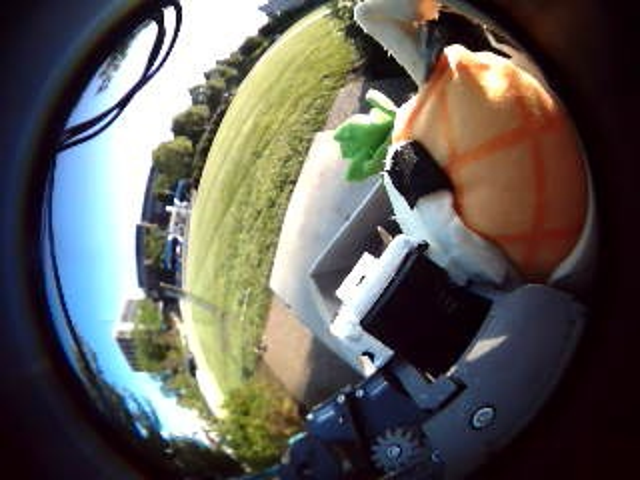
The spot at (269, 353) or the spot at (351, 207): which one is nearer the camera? the spot at (351, 207)
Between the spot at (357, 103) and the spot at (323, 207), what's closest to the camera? the spot at (323, 207)
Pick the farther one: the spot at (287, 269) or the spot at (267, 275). the spot at (267, 275)
